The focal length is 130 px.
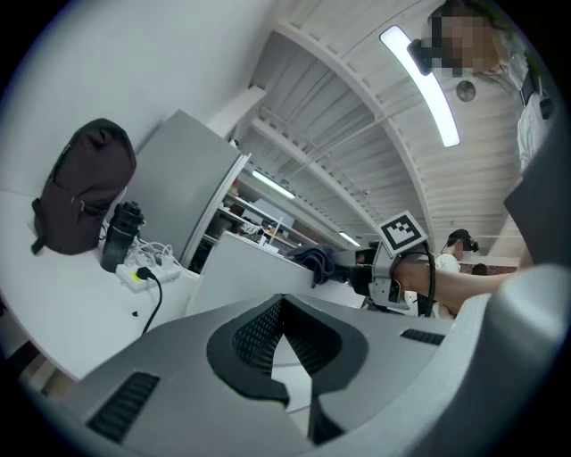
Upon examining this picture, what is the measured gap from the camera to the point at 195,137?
24.04 inches

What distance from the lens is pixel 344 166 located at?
7.600 ft

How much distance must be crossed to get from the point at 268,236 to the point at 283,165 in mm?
1936

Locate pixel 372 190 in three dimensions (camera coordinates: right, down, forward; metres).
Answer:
(1.889, -0.770, 2.537)

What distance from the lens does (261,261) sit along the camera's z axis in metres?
0.23

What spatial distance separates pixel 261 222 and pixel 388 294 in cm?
401.6

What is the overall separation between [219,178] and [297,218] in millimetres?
3895

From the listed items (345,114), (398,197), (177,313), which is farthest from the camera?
(398,197)

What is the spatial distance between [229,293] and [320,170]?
2.83 m

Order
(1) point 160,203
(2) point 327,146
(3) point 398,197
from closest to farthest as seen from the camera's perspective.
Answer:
(1) point 160,203, (2) point 327,146, (3) point 398,197

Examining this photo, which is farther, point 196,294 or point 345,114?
point 345,114

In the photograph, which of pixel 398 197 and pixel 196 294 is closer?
pixel 196 294

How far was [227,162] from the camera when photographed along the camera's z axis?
74.3 centimetres

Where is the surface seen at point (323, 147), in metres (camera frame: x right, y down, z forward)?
(0.691, -1.394, 2.134)

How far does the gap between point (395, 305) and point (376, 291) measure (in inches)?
1.60

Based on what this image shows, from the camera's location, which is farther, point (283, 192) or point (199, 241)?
point (283, 192)

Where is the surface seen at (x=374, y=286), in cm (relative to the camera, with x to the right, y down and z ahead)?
(15.5, 10.4, 19.5)

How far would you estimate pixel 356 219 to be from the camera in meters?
3.94

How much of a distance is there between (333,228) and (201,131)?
15.172ft

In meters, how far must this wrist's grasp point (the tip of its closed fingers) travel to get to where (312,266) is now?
0.18

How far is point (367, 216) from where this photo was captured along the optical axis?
3355 millimetres

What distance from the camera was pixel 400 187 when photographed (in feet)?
6.76

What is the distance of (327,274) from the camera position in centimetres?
26.7

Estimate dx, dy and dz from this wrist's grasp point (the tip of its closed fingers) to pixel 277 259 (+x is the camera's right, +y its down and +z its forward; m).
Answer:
(-0.019, 0.006, 0.127)

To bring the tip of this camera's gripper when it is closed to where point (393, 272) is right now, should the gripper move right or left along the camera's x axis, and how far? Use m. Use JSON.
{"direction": "right", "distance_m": 0.175}

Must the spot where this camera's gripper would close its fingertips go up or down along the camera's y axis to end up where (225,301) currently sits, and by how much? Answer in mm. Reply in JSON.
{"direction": "down", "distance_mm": 73}

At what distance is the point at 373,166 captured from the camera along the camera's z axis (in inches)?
78.48
